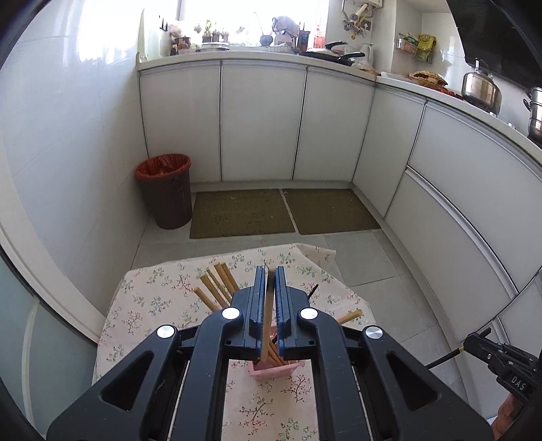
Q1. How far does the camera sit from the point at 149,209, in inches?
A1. 38.4 in

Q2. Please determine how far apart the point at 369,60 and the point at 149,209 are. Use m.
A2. 1.741 m

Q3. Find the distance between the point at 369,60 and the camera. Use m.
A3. 1.048 m

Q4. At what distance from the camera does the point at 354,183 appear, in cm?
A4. 124.0 cm

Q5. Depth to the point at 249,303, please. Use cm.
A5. 8.8 cm

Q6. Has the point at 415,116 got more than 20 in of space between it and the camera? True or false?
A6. true

